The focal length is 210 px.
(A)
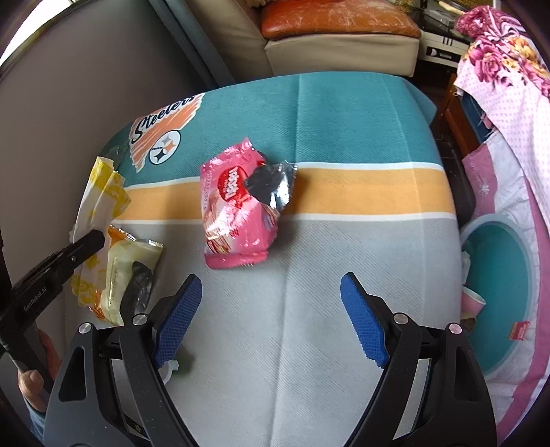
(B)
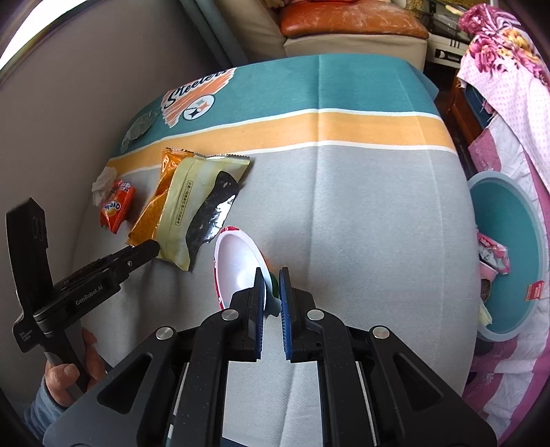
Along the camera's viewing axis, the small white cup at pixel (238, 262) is 13.9 cm out.
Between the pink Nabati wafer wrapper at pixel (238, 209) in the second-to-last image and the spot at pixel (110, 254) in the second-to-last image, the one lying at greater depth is the spot at pixel (110, 254) in the second-to-last image.
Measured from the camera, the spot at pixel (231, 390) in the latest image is 14.1 cm away.
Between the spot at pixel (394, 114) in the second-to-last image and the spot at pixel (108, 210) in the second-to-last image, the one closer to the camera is the spot at pixel (108, 210) in the second-to-last image.
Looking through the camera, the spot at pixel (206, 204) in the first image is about 17.7 cm away.
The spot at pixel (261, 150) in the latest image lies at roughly 21.9 cm from the camera.
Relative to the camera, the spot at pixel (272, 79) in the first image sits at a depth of 25.1 cm.
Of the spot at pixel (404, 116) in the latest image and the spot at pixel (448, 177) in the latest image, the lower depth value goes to the spot at pixel (448, 177) in the latest image.
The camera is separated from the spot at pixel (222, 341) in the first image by 16.5 cm.
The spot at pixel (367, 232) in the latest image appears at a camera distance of 15.8 cm.
